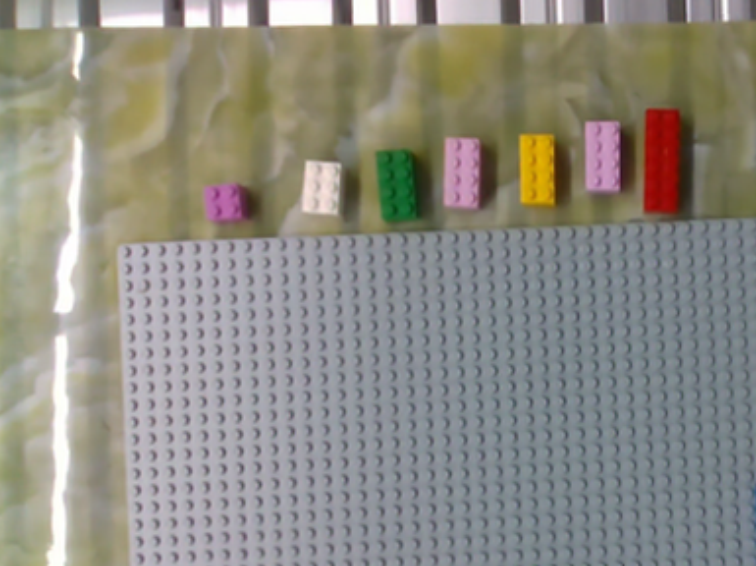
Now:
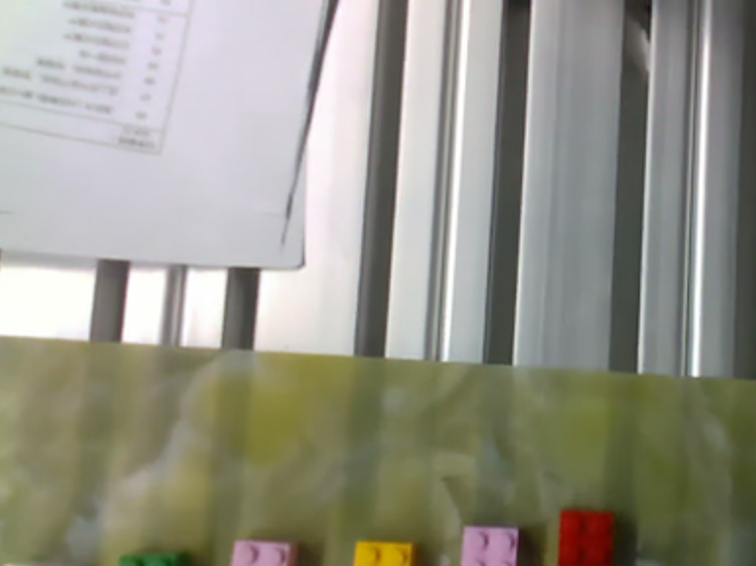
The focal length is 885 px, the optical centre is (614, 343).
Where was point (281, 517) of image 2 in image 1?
[469, 130]
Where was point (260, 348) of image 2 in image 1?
[441, 23]
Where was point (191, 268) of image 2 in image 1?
out of view
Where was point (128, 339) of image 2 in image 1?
[357, 22]
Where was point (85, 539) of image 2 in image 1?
[347, 151]
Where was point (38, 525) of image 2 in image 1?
[317, 144]
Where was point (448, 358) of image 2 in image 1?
[562, 21]
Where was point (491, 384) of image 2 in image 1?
[592, 36]
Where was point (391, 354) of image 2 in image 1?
[525, 21]
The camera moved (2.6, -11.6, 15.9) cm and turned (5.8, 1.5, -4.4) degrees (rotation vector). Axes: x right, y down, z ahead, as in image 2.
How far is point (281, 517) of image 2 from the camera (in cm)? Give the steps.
In image 1: (469, 130)
Lens distortion: small
Corrected for the turn = (469, 130) rotated by (-5.8, -1.5, 4.4) degrees = (461, 211)
Disparity in y = 211 - 517 = -306 px
Pixels from centre = 211 - 343 = -132 px
Depth = (focal length * move down - pixels from centre * move ahead) / disparity = (885 * (-11.6) - (-132) * 15.9) / (-306) = (-10266 - (-2098.8)) / (-306) = -8167.2 / (-306) = 26.7 cm
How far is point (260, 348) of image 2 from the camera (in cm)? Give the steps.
In image 1: (441, 23)
Lens distortion: small
Corrected for the turn = (441, 23) rotated by (-5.8, -1.5, 4.4) degrees = (444, 107)
Disparity in y = 107 - 348 = -241 px
Pixels from centre = 107 - 343 = -236 px
Depth = (focal length * move down - pixels from centre * move ahead) / disparity = (885 * (-11.6) - (-236) * 15.9) / (-241) = (-10266 - (-3752.4)) / (-241) = -6513.6 / (-241) = 27.0 cm
